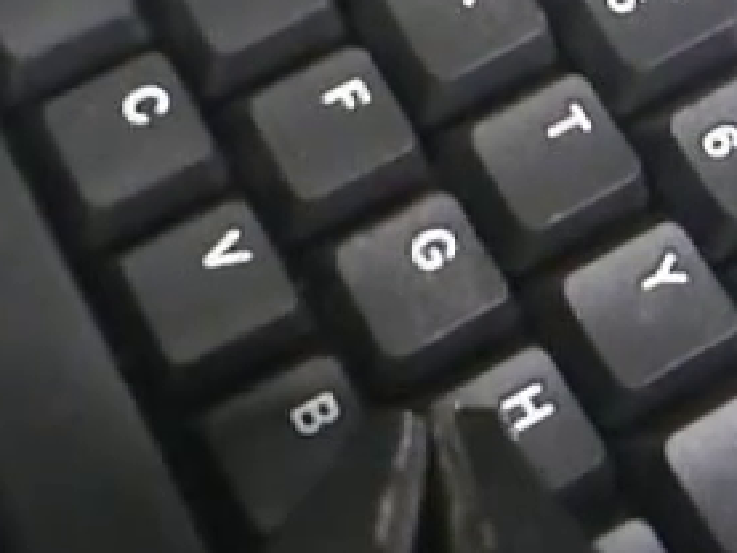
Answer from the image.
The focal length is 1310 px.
From the look of it, pixel (17, 370) is 13.1 cm from the camera.
The difference in camera distance, pixel (647, 182) minus pixel (506, 487), is 3.8 cm.
Going straight from pixel (623, 410) to pixel (17, 370) covers 6.0 cm.
The distance between the lens and pixel (9, 38) is 13.9 cm.
Pixel (623, 410) is at a depth of 12.9 cm.
